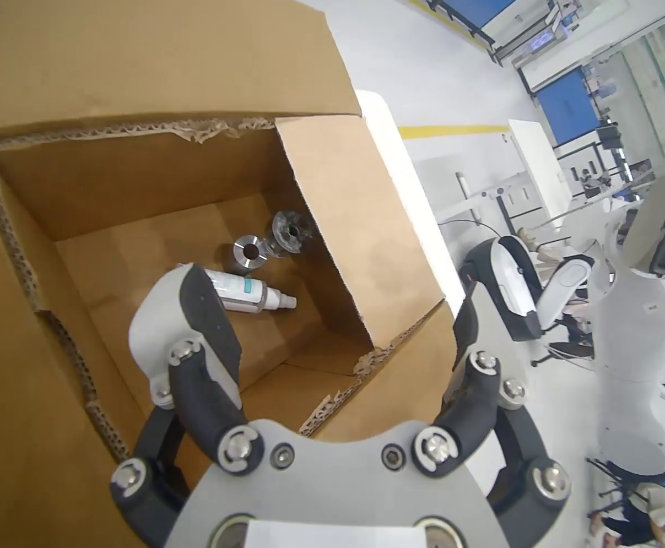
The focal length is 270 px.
how far behind the spray bottle at pixel (x=243, y=290), depth-wise, is pixel (x=522, y=27) in cm?
=> 309 cm.
Estimate the real-world distance between the spray bottle at pixel (x=243, y=290) and pixel (x=202, y=386). Measure in cm.
=> Close to 23 cm.
Tell me how far into the scene pixel (x=559, y=430) sits, measured from the camera. Measure in cm.
=> Somewhere near 225 cm.
Is the camera closer to pixel (x=70, y=98) than to pixel (x=600, y=495)? Yes or no?
=> Yes.
Please compare pixel (x=202, y=386) and pixel (x=476, y=37) and say which is nearer to the camera.
=> Pixel (x=202, y=386) is nearer the lens.
From where this photo was taken, how far away is pixel (x=477, y=19) in cm?
=> It's 304 cm away.
